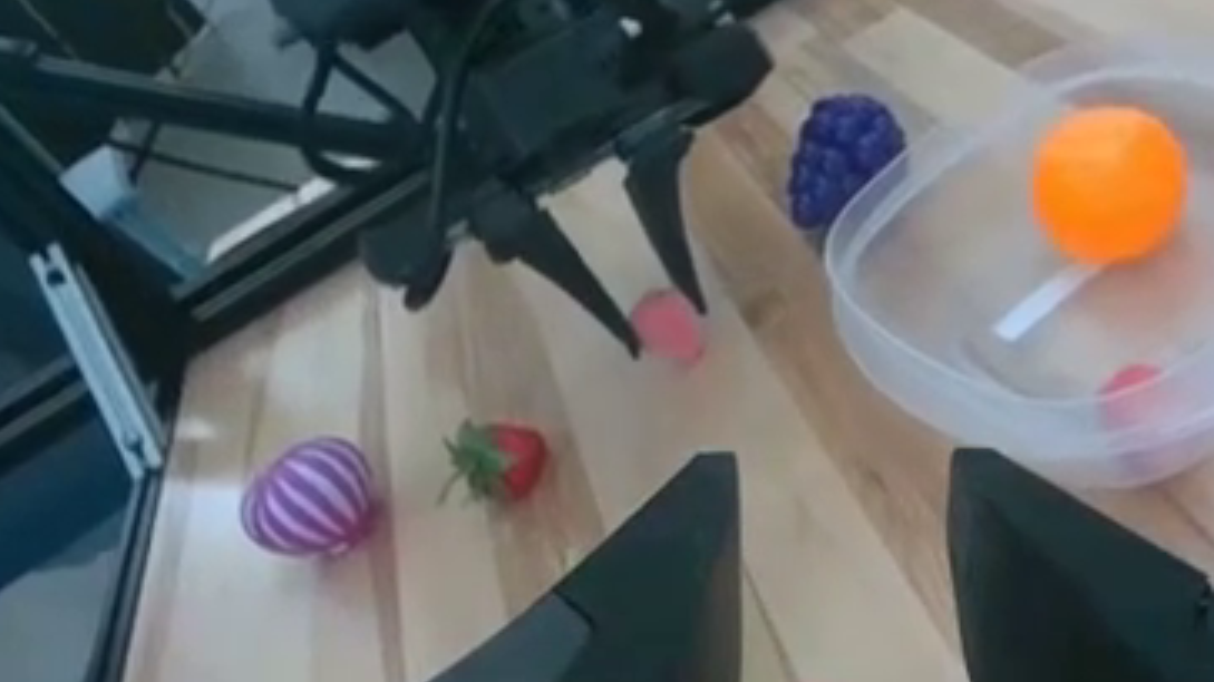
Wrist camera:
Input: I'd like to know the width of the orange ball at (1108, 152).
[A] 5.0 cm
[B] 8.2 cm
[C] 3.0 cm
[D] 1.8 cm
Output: [A]
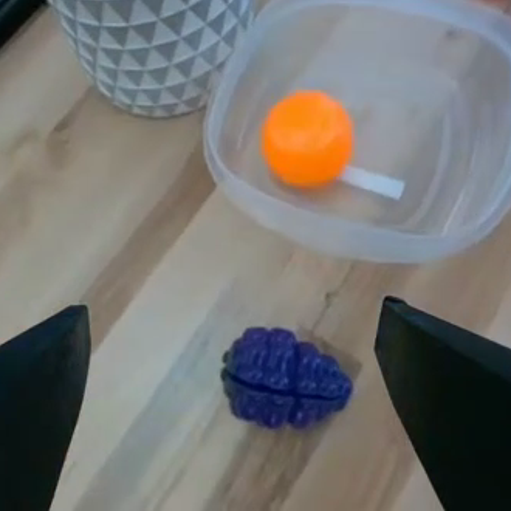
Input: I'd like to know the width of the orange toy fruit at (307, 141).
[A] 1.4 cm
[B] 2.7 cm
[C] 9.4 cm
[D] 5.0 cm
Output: [D]
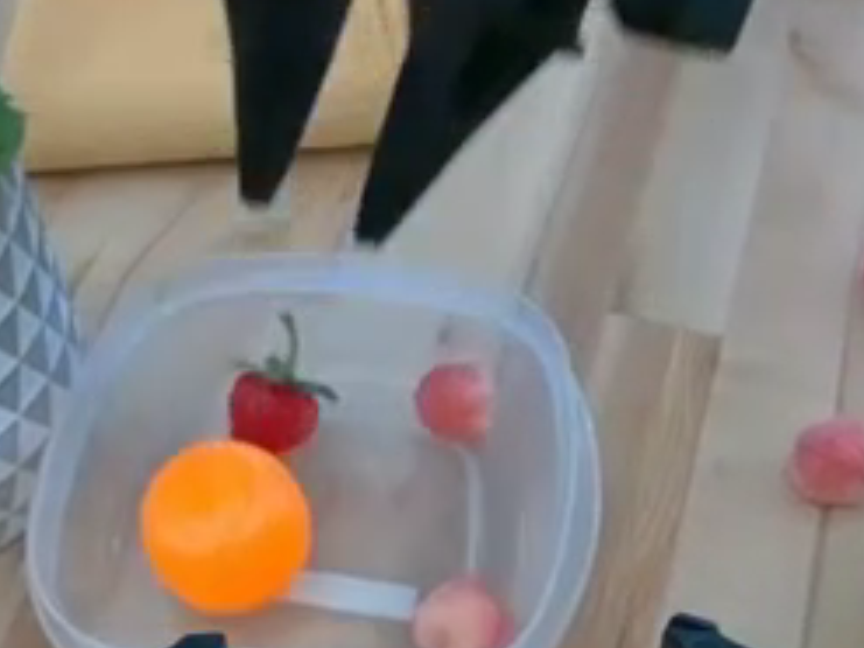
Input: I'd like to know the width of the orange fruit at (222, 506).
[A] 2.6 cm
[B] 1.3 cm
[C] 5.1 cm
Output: [C]
